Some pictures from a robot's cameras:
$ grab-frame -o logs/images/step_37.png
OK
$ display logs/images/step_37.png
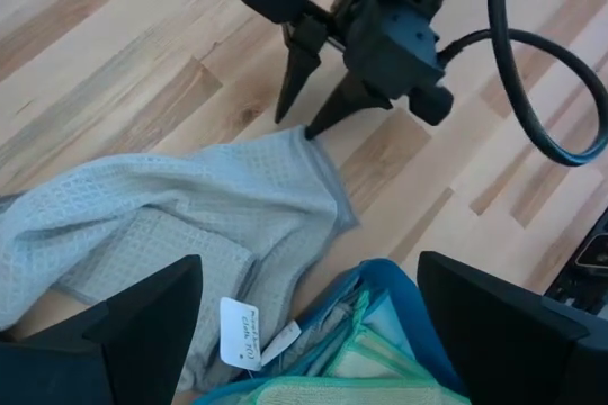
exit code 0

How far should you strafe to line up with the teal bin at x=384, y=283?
I'd say 7.6 cm to the right.
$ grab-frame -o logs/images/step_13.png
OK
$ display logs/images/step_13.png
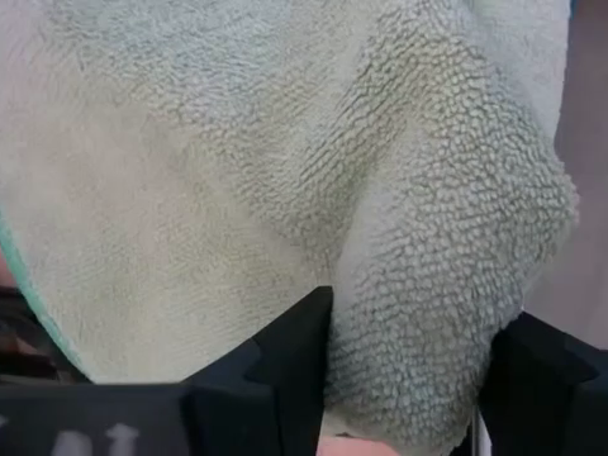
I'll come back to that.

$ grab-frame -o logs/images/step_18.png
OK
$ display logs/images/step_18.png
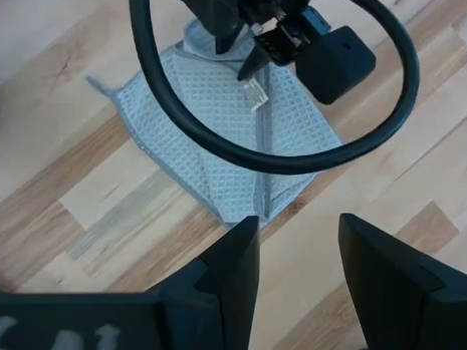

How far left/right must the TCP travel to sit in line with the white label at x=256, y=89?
2.3 cm to the left to line up with the white label at x=256, y=89.
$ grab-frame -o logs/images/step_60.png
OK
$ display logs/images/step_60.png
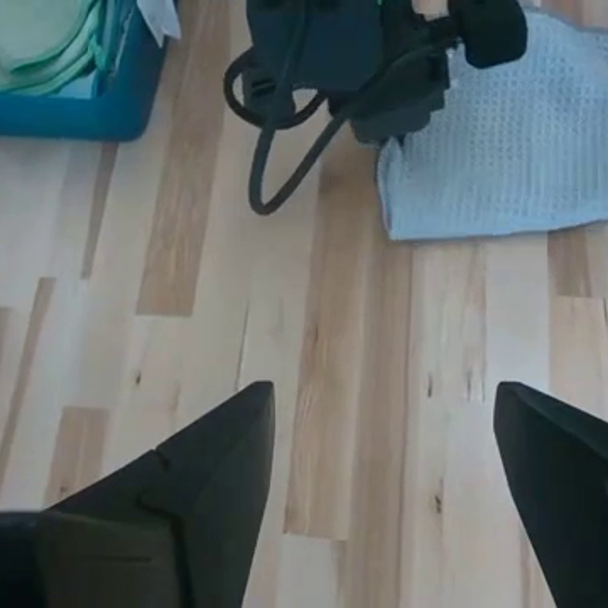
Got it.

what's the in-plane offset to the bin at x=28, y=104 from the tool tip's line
24.8 cm to the left and 5.5 cm up, then it's aligned.
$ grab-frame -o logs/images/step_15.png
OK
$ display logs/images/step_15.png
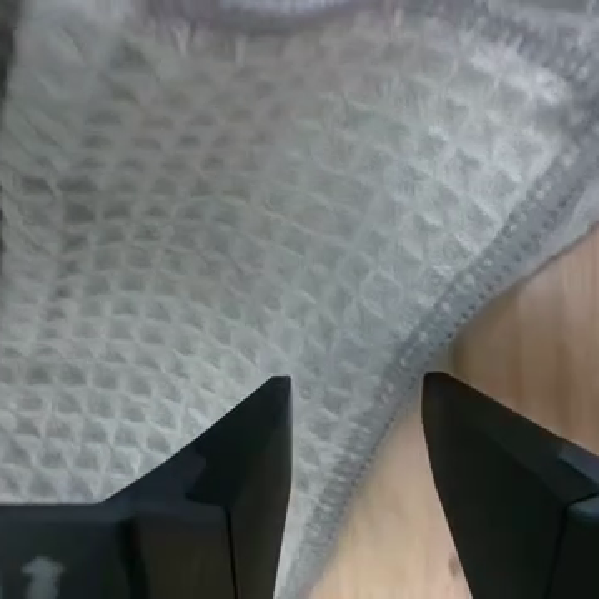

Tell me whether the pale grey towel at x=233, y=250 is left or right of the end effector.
Confirmed: left.
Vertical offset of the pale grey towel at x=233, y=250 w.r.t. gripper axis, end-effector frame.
Just 2.5 cm up.
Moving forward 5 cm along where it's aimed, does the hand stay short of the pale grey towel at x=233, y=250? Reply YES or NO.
NO
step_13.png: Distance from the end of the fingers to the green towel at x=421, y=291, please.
About 3.2 cm from the green towel at x=421, y=291.
